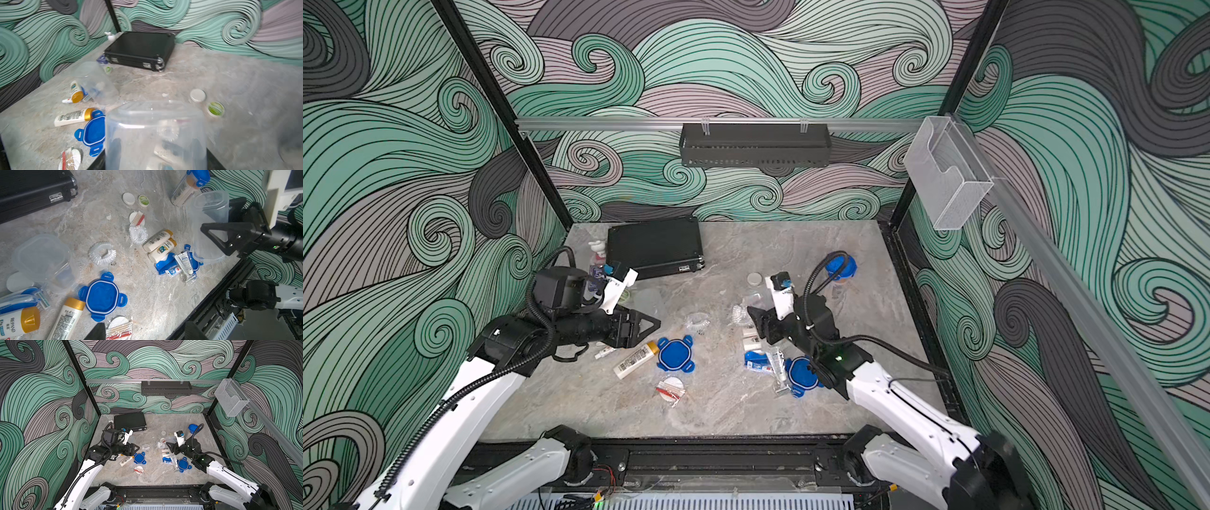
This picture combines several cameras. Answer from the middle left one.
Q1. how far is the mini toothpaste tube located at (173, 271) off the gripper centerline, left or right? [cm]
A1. 10.4 cm to the right

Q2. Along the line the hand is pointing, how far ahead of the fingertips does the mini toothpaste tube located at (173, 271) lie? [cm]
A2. 30.4 cm

